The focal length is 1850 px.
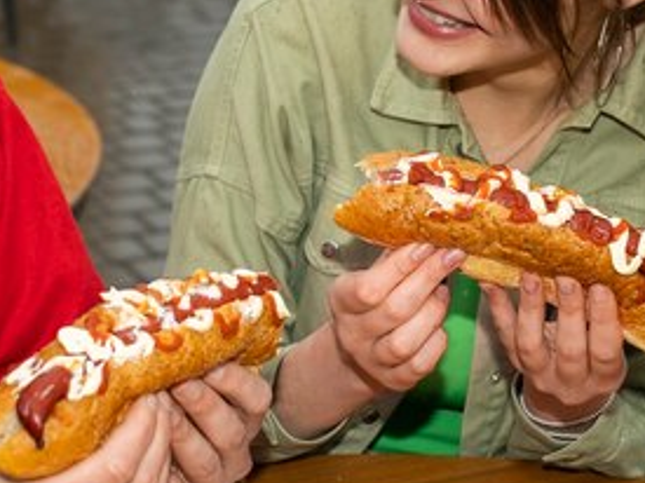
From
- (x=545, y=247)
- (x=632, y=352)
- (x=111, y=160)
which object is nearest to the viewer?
(x=545, y=247)

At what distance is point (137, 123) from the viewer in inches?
283

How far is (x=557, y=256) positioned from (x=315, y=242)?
0.56m

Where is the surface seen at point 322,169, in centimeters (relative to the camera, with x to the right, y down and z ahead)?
(0, -11, 280)

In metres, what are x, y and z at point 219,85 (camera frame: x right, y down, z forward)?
(-0.15, -0.23, 2.76)

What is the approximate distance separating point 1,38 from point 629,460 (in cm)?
614

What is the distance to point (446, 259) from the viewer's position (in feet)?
7.51

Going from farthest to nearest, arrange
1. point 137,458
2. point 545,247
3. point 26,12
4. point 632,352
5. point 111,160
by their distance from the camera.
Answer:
point 26,12 > point 111,160 > point 632,352 > point 545,247 > point 137,458

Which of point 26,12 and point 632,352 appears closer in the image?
point 632,352

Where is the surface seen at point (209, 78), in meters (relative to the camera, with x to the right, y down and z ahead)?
(-0.17, -0.24, 2.77)

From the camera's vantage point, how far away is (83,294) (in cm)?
251

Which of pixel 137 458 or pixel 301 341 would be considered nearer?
pixel 137 458

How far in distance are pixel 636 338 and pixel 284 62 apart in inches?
27.0

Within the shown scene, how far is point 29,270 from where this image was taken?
2416mm

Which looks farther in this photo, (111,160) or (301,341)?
(111,160)

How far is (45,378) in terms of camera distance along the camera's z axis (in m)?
1.86

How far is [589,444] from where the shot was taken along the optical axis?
247 cm

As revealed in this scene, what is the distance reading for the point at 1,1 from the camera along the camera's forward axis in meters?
8.88

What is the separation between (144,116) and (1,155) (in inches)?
194

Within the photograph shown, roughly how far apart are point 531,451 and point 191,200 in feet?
1.98

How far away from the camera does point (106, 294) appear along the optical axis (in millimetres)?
2160

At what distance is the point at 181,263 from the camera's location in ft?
8.88

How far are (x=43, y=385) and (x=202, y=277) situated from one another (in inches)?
14.0
